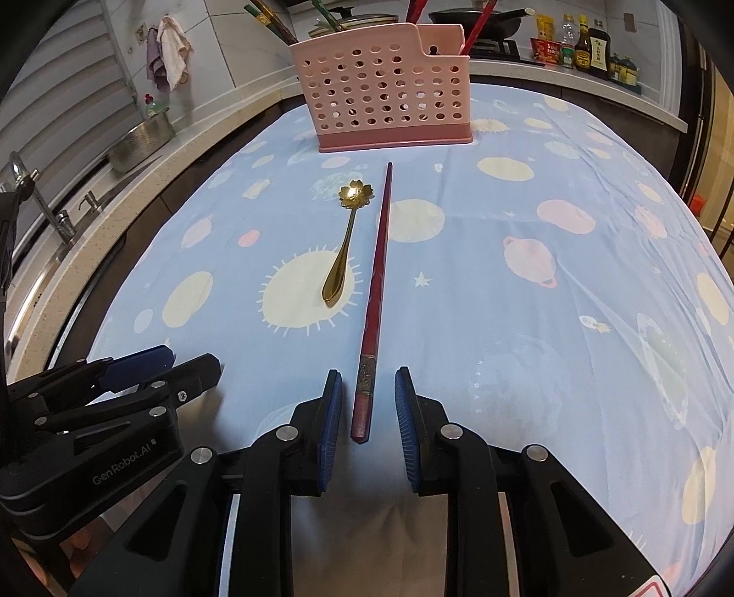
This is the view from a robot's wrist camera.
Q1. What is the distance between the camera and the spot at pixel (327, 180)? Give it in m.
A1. 0.252

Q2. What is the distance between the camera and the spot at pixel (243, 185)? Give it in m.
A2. 0.293

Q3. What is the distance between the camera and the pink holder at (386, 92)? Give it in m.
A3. 0.231

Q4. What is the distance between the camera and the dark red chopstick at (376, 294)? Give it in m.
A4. 0.156

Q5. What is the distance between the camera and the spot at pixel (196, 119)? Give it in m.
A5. 0.684

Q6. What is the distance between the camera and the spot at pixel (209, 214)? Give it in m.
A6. 0.271

